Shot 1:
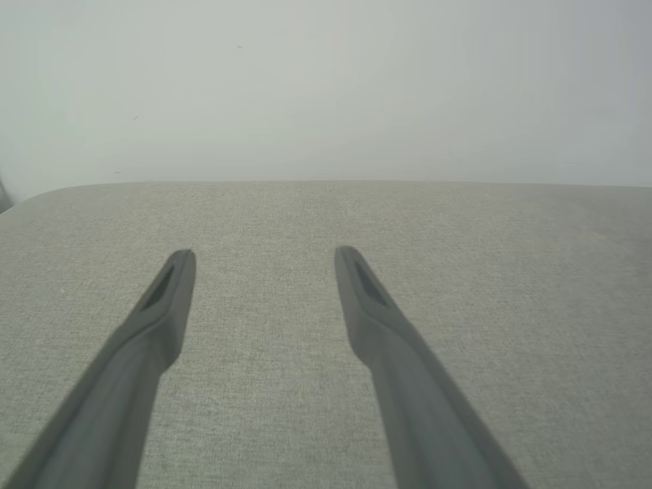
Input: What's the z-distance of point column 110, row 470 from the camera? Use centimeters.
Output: Maybe 5.5 cm.
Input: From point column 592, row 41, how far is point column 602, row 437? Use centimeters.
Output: That's roughly 65.5 cm.
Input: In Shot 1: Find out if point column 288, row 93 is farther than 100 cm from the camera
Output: No
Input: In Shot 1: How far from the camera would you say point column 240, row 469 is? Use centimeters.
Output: It's about 18.5 cm away.
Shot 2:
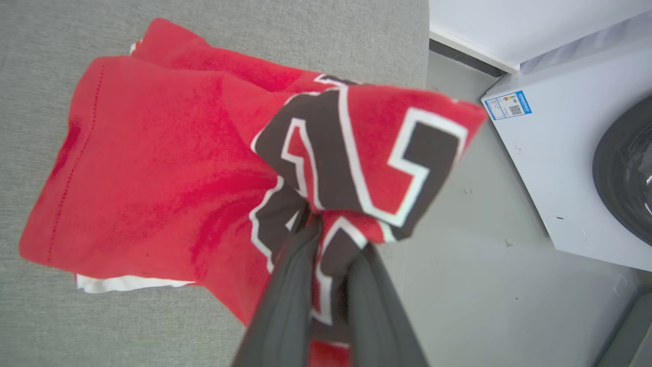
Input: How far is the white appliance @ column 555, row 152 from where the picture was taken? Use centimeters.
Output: It's about 68.2 cm away.
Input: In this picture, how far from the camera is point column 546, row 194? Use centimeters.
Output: Depth: 78.0 cm.
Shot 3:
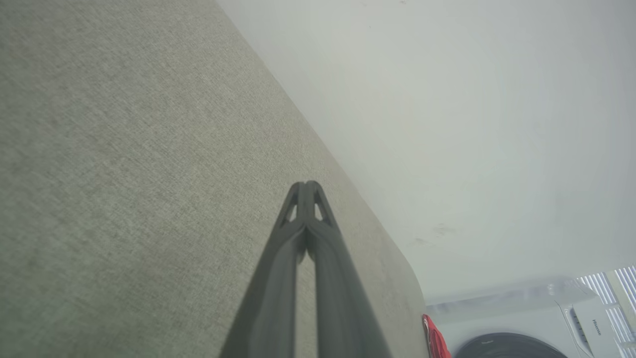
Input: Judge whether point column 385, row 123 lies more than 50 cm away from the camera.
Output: Yes
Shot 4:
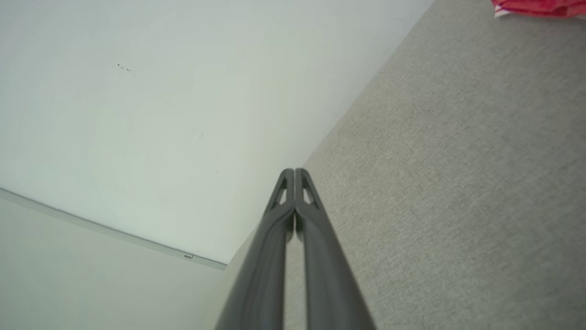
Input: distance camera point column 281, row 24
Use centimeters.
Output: About 52.2 cm from the camera.
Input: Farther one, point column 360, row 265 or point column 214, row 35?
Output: Looks like point column 214, row 35.
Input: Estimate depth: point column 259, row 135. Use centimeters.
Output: 68.7 cm or so.
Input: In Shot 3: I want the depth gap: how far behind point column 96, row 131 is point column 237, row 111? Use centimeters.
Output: Point column 237, row 111 is 11.7 cm farther back.
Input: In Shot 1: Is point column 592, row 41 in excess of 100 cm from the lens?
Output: No
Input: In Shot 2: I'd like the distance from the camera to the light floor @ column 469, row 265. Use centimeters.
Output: The camera is 73.4 cm from the light floor @ column 469, row 265.
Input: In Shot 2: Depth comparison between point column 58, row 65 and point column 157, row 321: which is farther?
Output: Point column 157, row 321 is more distant.
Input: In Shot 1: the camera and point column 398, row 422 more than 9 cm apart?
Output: No
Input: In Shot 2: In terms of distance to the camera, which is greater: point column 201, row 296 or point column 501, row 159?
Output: My answer is point column 501, row 159.
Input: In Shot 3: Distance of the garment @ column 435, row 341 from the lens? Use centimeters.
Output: Estimated at 50.7 cm.
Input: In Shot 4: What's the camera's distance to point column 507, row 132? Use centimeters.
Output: It's roughly 15.3 cm from the lens.
